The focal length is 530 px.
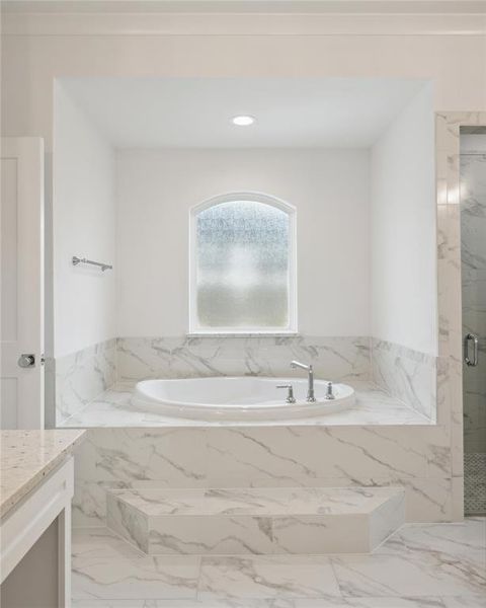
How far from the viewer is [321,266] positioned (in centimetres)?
420

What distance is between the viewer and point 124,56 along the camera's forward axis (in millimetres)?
2834

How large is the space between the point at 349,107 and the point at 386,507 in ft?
7.64

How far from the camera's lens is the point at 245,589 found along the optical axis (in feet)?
7.23

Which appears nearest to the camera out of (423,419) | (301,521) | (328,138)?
(301,521)

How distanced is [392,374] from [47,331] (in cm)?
225

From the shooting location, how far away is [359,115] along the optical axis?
134 inches

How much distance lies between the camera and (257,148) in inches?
163

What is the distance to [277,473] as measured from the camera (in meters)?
2.79

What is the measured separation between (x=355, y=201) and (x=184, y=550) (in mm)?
2862

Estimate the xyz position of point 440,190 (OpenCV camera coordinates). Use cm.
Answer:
(107, -62, 285)

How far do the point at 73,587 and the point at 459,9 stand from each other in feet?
11.0

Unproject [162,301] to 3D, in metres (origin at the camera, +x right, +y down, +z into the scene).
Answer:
(-0.64, -0.02, 4.18)

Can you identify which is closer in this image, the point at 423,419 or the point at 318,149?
the point at 423,419

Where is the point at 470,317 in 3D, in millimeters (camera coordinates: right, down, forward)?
(1756, 106, 4074)

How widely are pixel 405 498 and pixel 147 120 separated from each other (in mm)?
2771

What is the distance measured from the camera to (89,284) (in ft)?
11.4

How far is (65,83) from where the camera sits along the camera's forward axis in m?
2.90

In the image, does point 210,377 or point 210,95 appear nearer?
point 210,95

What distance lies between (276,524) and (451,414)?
1113mm

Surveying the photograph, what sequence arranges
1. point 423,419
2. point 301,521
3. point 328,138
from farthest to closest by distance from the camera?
1. point 328,138
2. point 423,419
3. point 301,521

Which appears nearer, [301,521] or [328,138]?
[301,521]

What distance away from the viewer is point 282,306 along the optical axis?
430 centimetres
